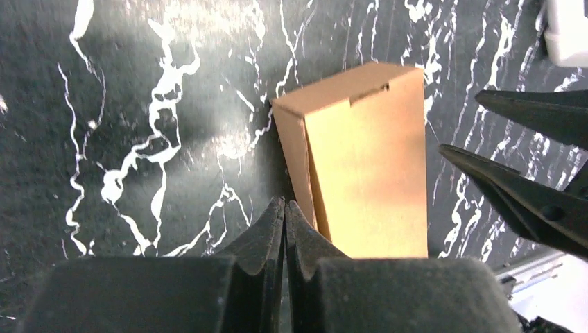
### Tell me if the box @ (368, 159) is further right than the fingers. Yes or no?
Yes

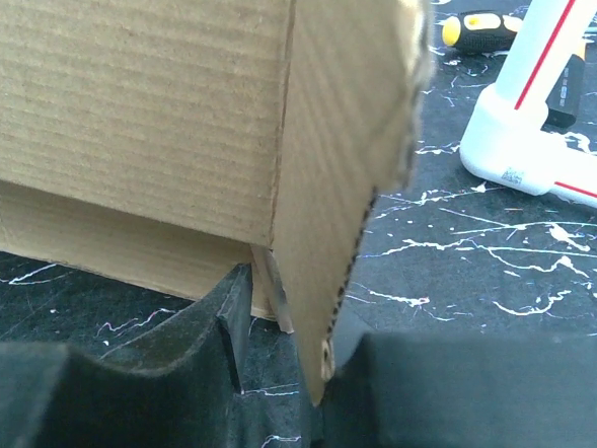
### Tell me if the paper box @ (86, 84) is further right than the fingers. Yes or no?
No

